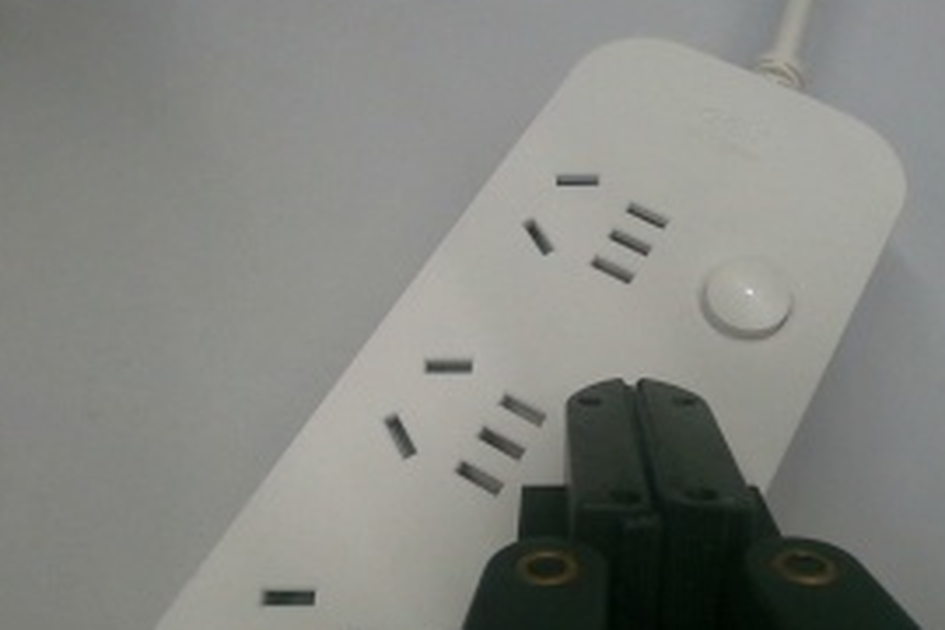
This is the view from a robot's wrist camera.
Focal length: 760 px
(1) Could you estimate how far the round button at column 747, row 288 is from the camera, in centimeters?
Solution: 12.7 cm.
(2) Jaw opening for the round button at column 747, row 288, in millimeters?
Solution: 14 mm.
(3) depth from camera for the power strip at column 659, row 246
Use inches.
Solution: 5.2 in.
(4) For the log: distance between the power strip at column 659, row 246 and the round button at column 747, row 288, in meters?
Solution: 0.017 m.
